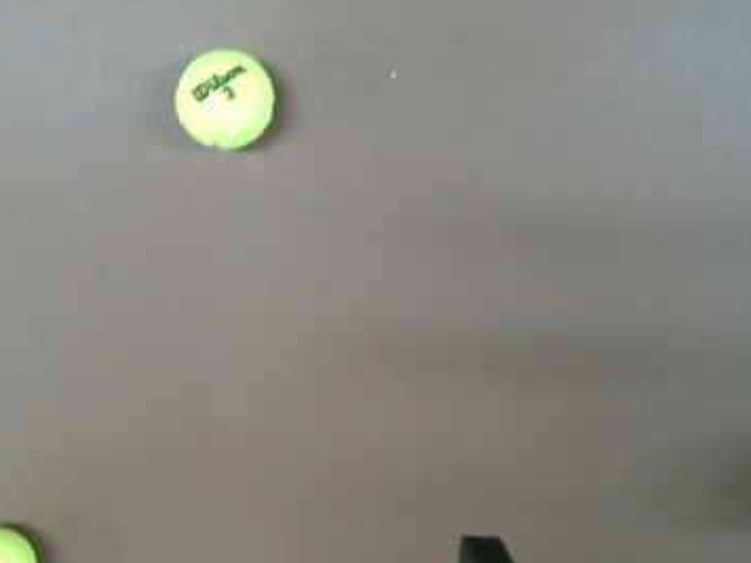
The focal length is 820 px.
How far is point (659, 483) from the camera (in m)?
0.644
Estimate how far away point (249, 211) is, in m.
0.625
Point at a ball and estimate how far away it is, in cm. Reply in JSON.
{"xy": [224, 95], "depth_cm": 54.9}
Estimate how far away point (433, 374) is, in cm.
64.0
